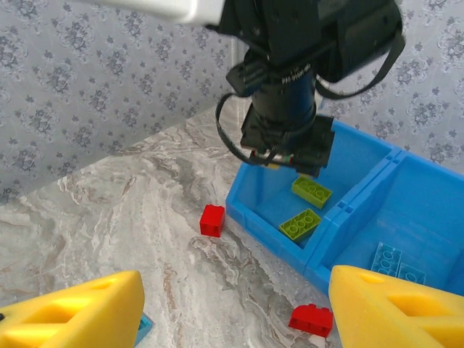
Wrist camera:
**What's the overall length of the lime green brick @ (305, 188)?**
Around 6.4cm.

**Estimate how far the red lego @ (315, 320) lies from the lime green brick @ (305, 188) in the physical scene.**
Around 22.7cm.

**how wide the red lego @ (315, 320) is?**
Around 4.6cm.

**Planning a pinch grasp on the lime green brick @ (305, 188): how wide is it?**
Around 3.7cm.

**Of the red lego @ (315, 320) and the lime green brick @ (305, 188), which has the smaller depth?**
The red lego.

